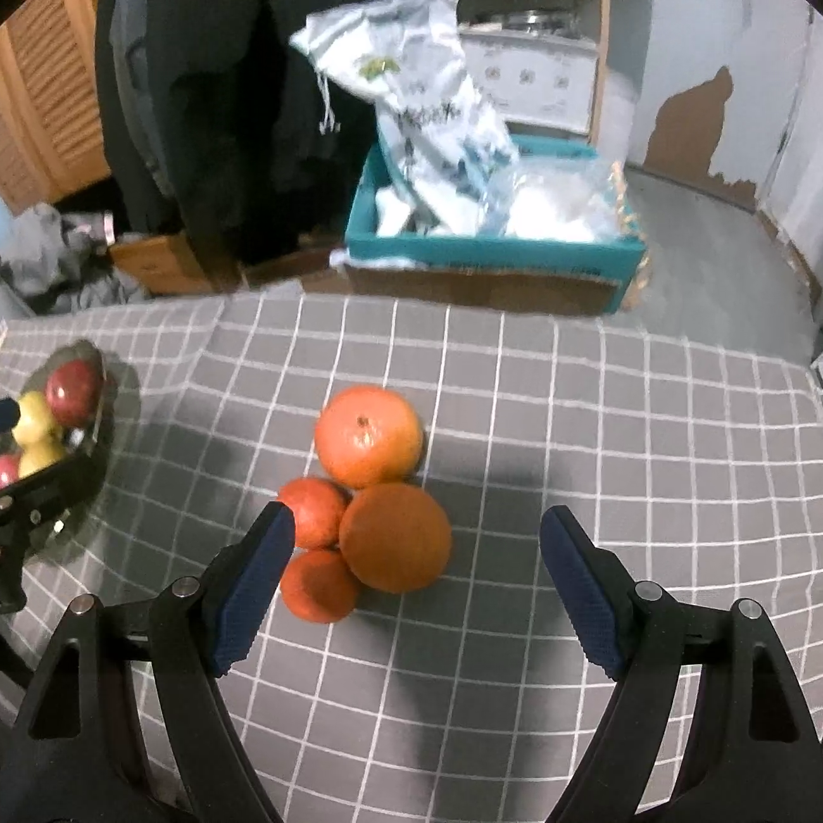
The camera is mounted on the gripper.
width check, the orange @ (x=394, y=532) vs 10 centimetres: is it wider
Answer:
no
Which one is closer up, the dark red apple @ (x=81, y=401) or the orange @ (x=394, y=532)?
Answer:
the orange
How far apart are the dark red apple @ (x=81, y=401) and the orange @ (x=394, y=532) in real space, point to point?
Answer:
32.0 centimetres
